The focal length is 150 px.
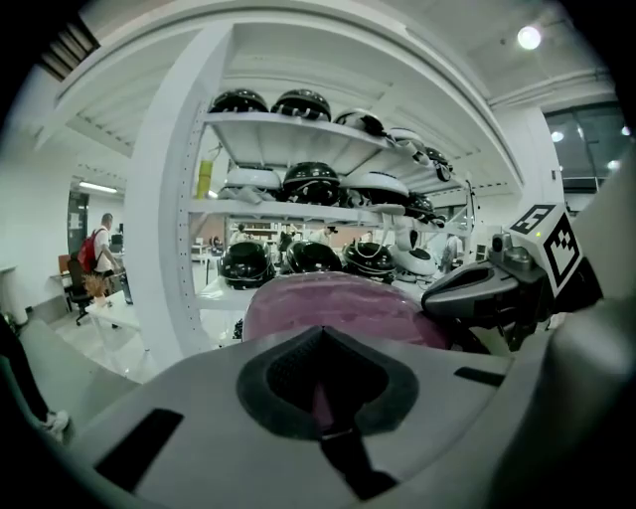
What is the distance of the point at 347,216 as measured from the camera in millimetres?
668

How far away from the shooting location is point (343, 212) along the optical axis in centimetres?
66.2

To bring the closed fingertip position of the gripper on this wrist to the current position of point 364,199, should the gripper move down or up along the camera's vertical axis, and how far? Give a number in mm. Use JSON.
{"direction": "up", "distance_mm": 325}

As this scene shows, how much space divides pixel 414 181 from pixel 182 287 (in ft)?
5.83

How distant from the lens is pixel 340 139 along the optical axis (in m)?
0.69

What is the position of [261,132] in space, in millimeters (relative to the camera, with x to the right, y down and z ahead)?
(-300, -621, 627)

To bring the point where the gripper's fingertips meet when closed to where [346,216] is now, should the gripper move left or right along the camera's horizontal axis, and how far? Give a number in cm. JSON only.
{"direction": "right", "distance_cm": 11.2}

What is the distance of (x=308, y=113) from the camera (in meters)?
0.51

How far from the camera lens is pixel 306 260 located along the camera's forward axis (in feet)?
2.56

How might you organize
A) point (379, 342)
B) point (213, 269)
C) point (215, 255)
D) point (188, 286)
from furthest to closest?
point (213, 269) > point (215, 255) > point (188, 286) > point (379, 342)

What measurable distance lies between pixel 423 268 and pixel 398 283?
19.8 centimetres

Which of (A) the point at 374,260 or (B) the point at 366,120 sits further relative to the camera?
(A) the point at 374,260

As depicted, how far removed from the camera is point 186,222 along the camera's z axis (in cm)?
49.4

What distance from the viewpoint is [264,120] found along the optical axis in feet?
1.67

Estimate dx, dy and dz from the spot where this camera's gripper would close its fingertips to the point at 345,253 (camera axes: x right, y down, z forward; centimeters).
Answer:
(16.8, -5.1, 92.2)

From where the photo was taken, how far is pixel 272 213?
58.7 cm

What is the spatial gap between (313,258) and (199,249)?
5.58 metres

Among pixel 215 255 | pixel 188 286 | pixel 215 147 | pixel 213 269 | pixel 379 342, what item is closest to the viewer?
pixel 379 342

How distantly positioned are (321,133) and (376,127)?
0.911ft

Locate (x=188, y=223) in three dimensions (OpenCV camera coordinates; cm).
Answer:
(-54.6, -12.2, 50.0)

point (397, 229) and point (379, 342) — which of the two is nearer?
point (379, 342)

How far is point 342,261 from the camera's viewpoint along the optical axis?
39.84 inches

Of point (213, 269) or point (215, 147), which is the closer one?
point (215, 147)

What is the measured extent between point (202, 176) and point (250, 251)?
1.452 feet

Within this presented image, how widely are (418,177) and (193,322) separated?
70.26 inches

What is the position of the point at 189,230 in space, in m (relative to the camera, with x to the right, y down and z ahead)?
(-0.550, -0.095, 0.512)

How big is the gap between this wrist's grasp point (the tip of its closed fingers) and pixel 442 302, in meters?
0.12
